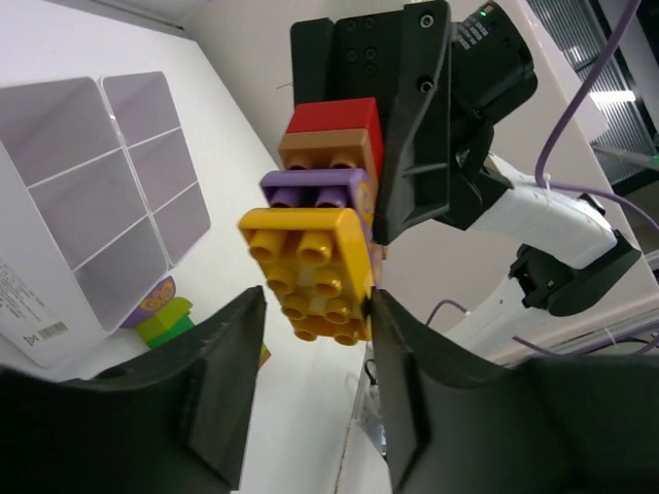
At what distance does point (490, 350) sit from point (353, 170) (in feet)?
1.73

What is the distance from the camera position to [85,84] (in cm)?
27.8

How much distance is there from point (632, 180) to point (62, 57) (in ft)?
11.38

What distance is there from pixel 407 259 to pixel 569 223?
0.55 metres

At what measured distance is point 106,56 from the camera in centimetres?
53.2

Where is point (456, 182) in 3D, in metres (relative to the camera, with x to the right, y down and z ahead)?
(0.097, -0.051, 0.317)

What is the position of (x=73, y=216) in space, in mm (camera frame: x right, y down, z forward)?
(-216, -26, 332)

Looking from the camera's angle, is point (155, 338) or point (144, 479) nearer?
point (144, 479)

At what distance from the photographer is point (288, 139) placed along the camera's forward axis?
145mm

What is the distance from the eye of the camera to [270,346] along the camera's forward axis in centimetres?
54.0

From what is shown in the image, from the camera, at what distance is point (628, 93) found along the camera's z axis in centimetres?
266.4

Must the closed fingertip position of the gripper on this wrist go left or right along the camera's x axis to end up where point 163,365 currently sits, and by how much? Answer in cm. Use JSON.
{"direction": "left", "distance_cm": 2.7}

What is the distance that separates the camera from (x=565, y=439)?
3.1 centimetres

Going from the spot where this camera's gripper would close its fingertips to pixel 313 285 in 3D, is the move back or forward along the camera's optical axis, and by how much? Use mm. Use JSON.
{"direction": "back", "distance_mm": 19}

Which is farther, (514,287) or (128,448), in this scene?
(514,287)

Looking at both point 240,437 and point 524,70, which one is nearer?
point 240,437

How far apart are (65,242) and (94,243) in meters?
0.03

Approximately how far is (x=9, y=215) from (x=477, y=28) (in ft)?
1.00

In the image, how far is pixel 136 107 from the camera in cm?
37.7

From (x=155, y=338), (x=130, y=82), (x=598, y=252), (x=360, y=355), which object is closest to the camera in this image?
(x=130, y=82)

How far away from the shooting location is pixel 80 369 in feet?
1.03

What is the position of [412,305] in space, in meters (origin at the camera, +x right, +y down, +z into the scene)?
(0.190, 0.139, 0.973)

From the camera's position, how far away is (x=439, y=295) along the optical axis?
0.95 m

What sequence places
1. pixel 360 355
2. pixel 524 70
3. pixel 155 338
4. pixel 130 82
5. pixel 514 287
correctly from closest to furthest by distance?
pixel 524 70 → pixel 130 82 → pixel 155 338 → pixel 514 287 → pixel 360 355

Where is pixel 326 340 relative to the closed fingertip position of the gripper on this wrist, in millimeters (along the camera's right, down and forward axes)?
(-4, 138, 533)

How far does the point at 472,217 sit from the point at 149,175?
316 mm

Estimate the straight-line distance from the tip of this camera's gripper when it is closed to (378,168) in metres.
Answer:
0.06
